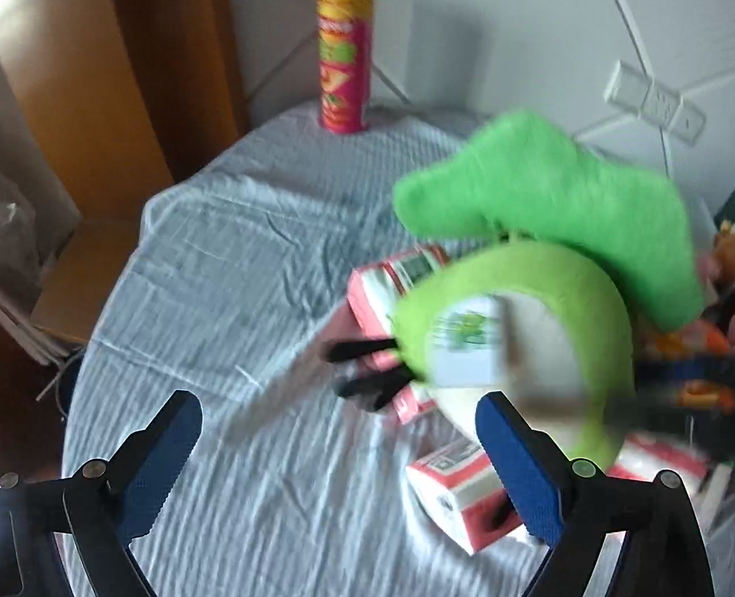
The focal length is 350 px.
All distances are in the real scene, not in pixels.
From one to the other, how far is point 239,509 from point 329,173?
1.170 feet

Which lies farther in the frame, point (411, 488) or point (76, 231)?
point (76, 231)

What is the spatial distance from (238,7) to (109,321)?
1.573 ft

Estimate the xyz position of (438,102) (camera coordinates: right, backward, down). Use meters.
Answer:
(0.122, -0.510, -0.322)

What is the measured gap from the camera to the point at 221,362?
0.266 meters

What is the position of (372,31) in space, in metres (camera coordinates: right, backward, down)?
(0.013, -0.327, -0.315)

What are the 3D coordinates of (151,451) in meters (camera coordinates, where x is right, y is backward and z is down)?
(-0.053, -0.069, 0.039)

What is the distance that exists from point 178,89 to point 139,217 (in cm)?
28.9

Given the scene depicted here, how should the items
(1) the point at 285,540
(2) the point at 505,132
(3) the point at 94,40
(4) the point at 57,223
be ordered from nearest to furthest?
(2) the point at 505,132, (1) the point at 285,540, (3) the point at 94,40, (4) the point at 57,223

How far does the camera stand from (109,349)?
0.259 meters

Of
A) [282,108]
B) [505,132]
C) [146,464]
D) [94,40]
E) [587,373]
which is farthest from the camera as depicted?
[282,108]

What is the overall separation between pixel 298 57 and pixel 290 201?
289 mm

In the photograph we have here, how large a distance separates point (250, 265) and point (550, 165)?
264 mm

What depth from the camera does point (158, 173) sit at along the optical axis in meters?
0.485

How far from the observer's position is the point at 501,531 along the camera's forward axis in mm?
158

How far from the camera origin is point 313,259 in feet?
1.069

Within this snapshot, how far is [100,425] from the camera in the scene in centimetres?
22.2

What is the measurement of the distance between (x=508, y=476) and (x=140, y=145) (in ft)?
1.980

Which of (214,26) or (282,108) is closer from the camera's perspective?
(214,26)

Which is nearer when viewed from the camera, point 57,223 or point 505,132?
point 505,132

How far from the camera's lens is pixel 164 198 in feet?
1.164

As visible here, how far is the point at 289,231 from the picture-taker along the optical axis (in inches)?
13.45

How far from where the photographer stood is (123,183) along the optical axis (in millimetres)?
500
